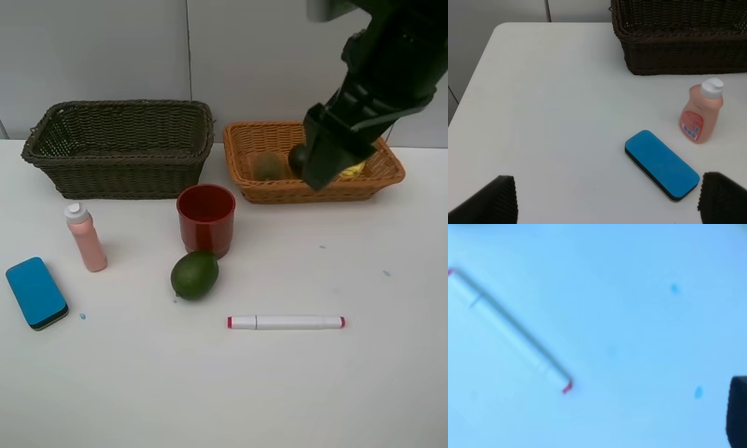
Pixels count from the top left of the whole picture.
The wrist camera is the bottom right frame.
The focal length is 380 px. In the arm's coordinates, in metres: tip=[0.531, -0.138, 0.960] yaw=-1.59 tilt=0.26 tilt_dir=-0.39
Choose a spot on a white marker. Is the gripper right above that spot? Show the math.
White marker: at (507, 330)
Where the gripper would land: (549, 299)
Gap right in the image ≈ -0.037 m
Gap up in the image ≈ -0.028 m
Image right, in the arm's axes = (cos(yaw), sin(yaw)) = (cos(-1.59), sin(-1.59)) = (-0.019, -1.000)
Image up, in the arm's axes = (-sin(yaw), cos(yaw)) = (1.000, -0.019)
Move = gap right × image right + gap up × image up = -0.037 × (-0.019, -1.000) + (-0.028) × (1.000, -0.019) = (-0.027, 0.038) m
New position = tip + move = (0.531, -0.138) + (-0.027, 0.038) = (0.504, -0.100) m
Distance to move = √((-0.027)² + 0.038²) = 0.047 m
Lined up (within 0.02 m)? 0.047 ≥ 0.02, so no
